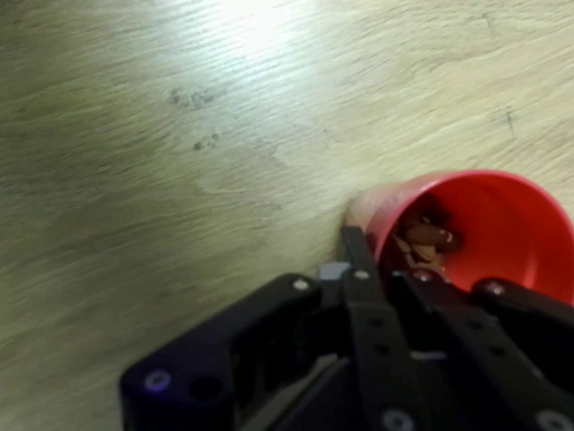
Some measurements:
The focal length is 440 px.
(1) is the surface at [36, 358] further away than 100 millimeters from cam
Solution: yes
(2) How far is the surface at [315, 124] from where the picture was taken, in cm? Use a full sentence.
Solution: Measured from the camera, the surface at [315, 124] is 27.9 centimeters away.
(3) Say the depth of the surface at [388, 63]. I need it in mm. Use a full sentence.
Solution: The estimated depth of the surface at [388, 63] from the camera is 279 millimeters.
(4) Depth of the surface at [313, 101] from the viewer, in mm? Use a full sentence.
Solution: From the viewpoint of this photo, the surface at [313, 101] is 276 millimeters away.
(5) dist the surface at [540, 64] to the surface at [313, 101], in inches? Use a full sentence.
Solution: The surface at [313, 101] lies at a distance from the surface at [540, 64] of about 6.1 inches.
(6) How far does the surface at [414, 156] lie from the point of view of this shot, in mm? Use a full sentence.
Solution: The z-distance from the camera to the surface at [414, 156] is 291 millimeters.
